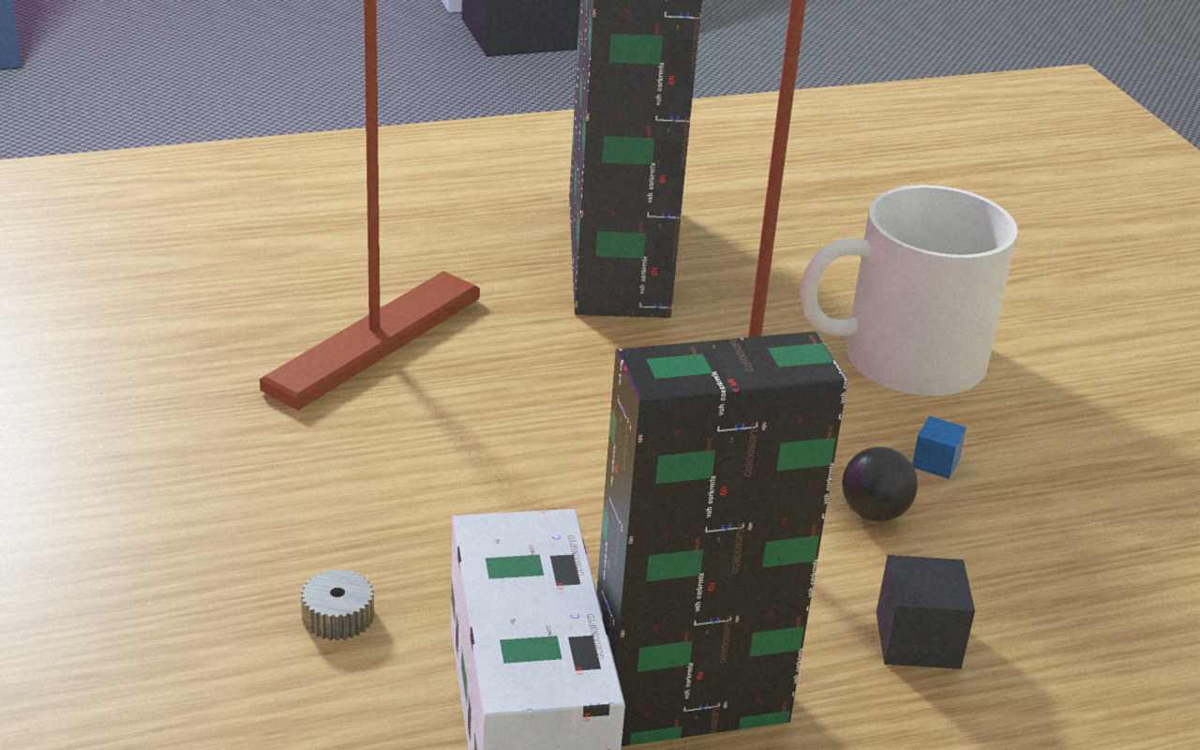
Please tell me the depth of the gear at 337,604 as seen from the camera. (in cm) -> 83.3cm
Which has more distance from the camera: the box at 531,636 or the ball at 879,484? -> the ball
What depth would a depth sensor at the camera report for the spot at pixel 861,250 in cm? -> 101.8cm
need distance the box at 531,636 to the gear at 337,604
(in cm) -> 13.1cm
Depth of the mug at 922,293 from the viewer in cm? -> 100.1cm
At what distance from the camera does the spot at pixel 1098,733 appear in cm? -> 81.4cm
